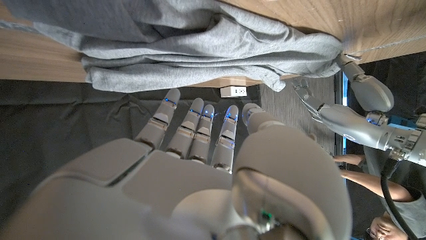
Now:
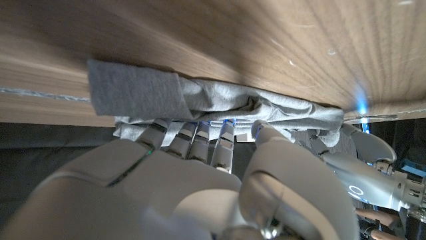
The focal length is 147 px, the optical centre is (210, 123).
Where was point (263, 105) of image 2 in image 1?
[227, 19]
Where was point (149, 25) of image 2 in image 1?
out of view
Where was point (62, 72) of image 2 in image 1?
out of view
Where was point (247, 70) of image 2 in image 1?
out of view
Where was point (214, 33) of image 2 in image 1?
out of view
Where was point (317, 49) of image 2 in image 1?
out of view
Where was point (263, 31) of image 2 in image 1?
out of view
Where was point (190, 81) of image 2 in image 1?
out of view
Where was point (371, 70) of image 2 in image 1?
out of view
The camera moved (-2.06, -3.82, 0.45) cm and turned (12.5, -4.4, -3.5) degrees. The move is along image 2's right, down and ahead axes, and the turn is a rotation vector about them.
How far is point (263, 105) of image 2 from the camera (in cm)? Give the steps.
Match in image 1: (227, 19)
Lens distortion: small, but non-square pixels can throw off triangulation
Estimated depth ≈ 14.2 cm
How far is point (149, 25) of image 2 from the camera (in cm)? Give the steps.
Match in image 1: out of view, so can't triangulate
Estimated depth ≈ 7.2 cm
